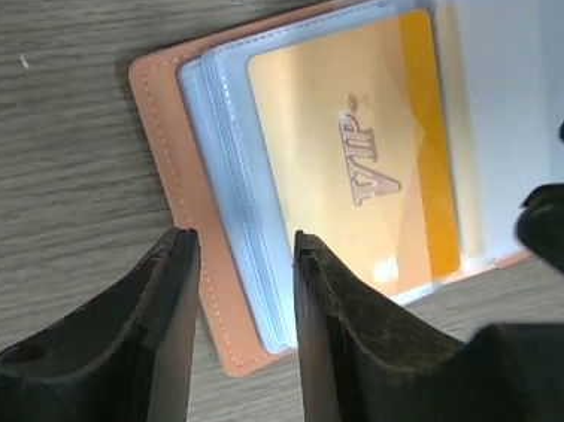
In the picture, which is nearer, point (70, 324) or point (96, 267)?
point (70, 324)

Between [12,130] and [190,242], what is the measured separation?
0.185ft

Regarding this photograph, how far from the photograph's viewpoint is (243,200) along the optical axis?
16.5cm

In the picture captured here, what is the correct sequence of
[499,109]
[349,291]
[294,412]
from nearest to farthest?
[349,291]
[499,109]
[294,412]

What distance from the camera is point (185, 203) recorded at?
16.5cm

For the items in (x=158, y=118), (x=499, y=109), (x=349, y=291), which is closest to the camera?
(x=349, y=291)

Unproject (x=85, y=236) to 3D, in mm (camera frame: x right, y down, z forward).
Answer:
(-55, 7, 163)

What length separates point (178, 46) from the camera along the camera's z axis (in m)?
0.15

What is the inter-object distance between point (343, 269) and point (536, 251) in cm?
3.7

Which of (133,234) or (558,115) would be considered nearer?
(133,234)

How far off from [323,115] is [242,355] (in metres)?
0.08

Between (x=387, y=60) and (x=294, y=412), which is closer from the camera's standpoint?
(x=387, y=60)

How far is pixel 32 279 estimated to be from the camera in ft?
0.53

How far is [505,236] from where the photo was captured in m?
0.20

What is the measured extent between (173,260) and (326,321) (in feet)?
0.14

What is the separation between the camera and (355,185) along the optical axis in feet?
0.57

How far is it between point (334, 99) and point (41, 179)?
82 mm

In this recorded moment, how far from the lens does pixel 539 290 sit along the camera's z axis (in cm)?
22.9

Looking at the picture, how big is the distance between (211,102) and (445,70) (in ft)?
0.23

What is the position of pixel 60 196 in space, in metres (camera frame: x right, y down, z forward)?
(-0.060, -0.004, 0.156)

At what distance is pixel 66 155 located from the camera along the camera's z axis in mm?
153

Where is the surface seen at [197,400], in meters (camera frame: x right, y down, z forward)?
(-0.028, 0.062, 0.195)

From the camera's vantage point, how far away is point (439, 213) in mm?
186
